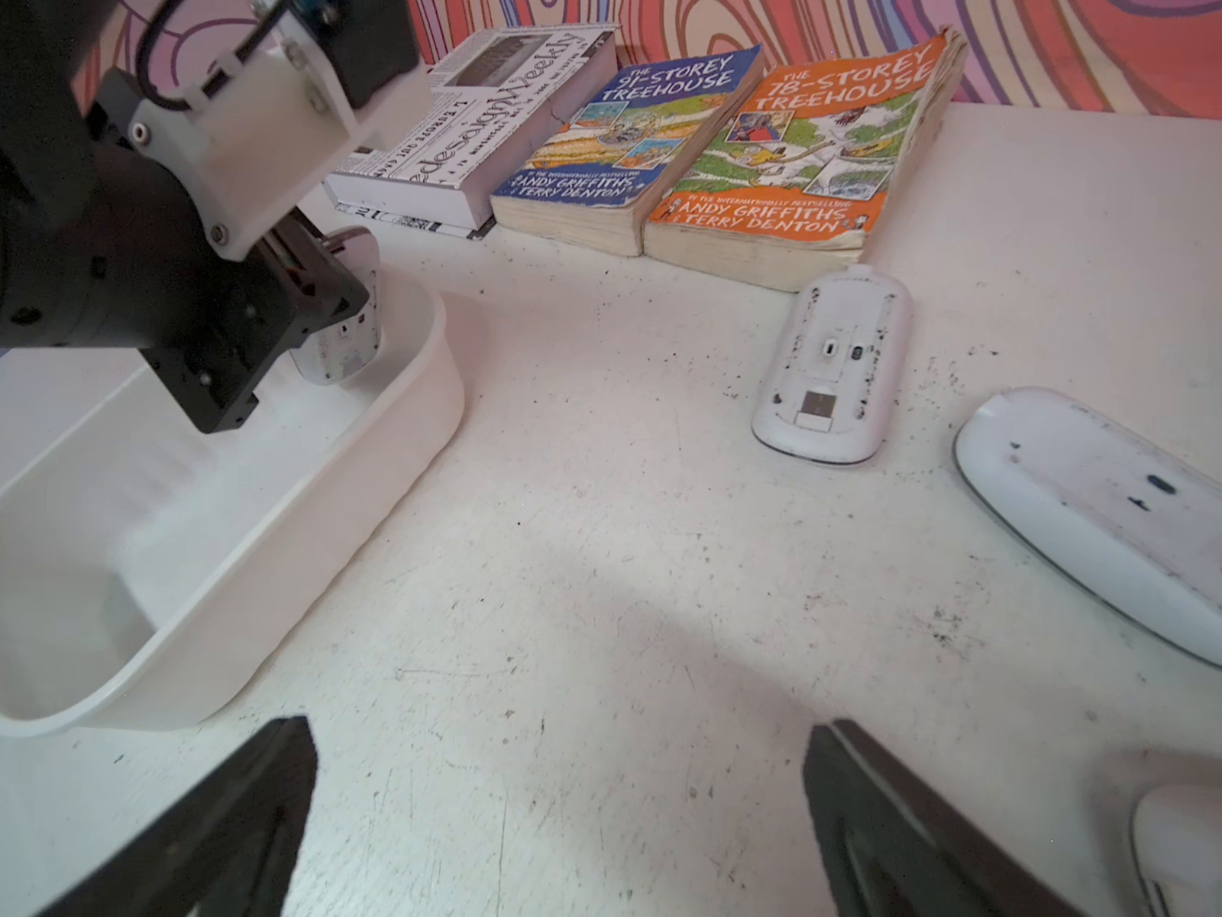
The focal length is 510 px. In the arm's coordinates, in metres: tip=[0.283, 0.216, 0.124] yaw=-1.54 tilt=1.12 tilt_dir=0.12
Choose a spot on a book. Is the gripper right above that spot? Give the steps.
Book: at (596, 176)
Where the gripper would land: (630, 810)
Offset right in the picture ~ 0.004 m
Offset up in the picture ~ 0.353 m
Picture right, in the arm's axes = (cos(yaw), sin(yaw)) = (cos(-1.54), sin(-1.54)) = (0.031, -1.000)
Picture up, in the arm's axes = (-sin(yaw), cos(yaw)) = (1.000, 0.031)
Move = offset right * picture right + offset up * picture up = 0.004 * (0.031, -1.000) + 0.353 * (1.000, 0.031) = (0.353, 0.007) m
Goal = tip + move = (0.283, 0.216) + (0.353, 0.007) = (0.636, 0.223) m
Distance to move = sqrt(0.353**2 + 0.007**2) = 0.353 m
Lined up (within 0.02 m)? 0.353 >= 0.02, so no
